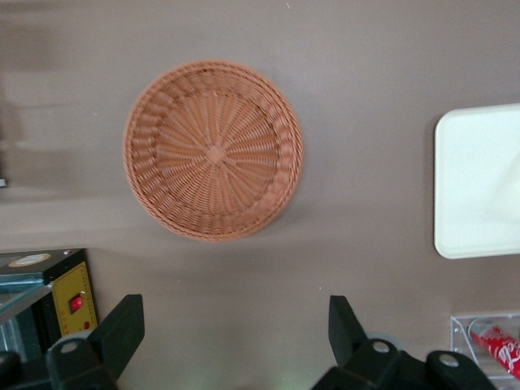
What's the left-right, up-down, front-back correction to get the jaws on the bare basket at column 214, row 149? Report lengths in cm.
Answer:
6.9 to the left, 7.4 up and 40.8 forward
